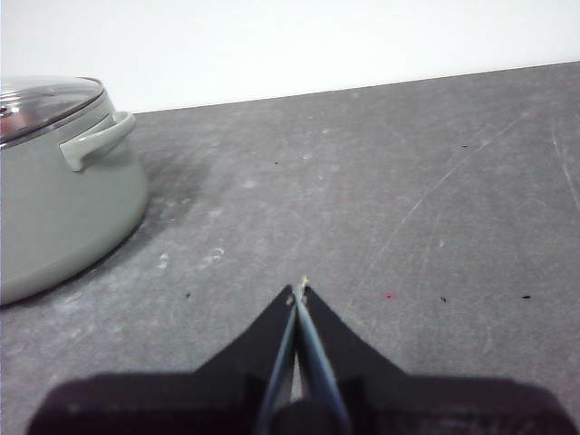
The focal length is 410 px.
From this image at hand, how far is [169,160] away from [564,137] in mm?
494

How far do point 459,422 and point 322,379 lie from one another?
0.134ft

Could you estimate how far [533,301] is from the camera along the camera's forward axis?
270mm

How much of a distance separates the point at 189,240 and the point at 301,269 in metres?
0.13

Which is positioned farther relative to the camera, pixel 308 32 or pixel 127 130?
pixel 308 32

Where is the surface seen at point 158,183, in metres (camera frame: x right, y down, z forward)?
(-0.177, -0.042, 0.522)

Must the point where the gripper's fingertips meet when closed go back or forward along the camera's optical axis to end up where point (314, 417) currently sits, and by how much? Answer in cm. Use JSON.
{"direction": "back", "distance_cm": 5.7}

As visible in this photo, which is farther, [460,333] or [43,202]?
[43,202]

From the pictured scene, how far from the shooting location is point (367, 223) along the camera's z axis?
14.78 inches

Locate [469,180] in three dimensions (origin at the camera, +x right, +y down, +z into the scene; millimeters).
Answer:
(172, -35, 408)

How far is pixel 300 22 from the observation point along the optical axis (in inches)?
27.34

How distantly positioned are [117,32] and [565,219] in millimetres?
757

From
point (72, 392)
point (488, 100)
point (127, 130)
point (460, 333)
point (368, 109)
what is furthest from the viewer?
point (368, 109)

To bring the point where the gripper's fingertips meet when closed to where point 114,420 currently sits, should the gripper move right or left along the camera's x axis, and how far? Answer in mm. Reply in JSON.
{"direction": "left", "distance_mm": 23}

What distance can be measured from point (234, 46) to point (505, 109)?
0.46 m

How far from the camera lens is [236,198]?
1.502 ft

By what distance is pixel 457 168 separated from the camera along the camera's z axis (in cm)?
43.4

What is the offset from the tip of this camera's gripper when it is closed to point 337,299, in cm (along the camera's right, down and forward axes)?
(3.0, 3.5, 16.5)

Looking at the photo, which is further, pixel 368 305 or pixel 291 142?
pixel 291 142

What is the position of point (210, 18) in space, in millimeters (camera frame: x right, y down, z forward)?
(-149, -341, 709)

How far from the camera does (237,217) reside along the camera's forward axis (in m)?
0.42

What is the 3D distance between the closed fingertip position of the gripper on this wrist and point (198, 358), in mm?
169

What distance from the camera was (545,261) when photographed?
0.981ft

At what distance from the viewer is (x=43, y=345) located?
0.31m

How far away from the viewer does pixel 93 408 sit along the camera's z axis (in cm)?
5.2

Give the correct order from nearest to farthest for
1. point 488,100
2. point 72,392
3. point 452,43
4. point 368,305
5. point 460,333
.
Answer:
point 72,392
point 460,333
point 368,305
point 488,100
point 452,43

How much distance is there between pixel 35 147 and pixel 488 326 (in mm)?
343
